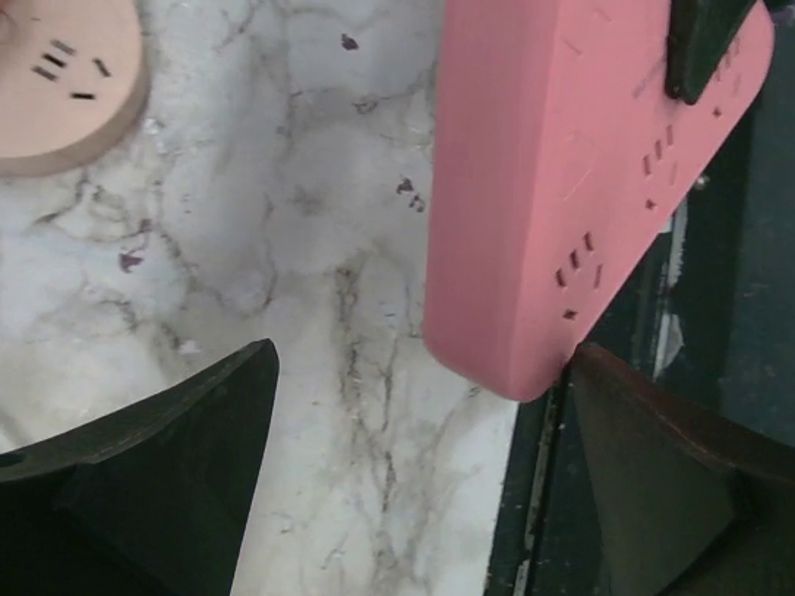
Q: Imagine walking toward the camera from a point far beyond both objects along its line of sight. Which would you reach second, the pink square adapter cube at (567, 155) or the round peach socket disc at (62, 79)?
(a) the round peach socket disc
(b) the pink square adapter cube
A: (b)
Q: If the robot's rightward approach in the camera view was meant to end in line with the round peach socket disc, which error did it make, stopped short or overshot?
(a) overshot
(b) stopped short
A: (a)
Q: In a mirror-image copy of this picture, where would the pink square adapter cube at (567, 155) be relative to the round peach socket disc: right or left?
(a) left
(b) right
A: (a)
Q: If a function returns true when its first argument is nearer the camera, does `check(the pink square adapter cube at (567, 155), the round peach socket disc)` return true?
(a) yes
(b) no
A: (a)
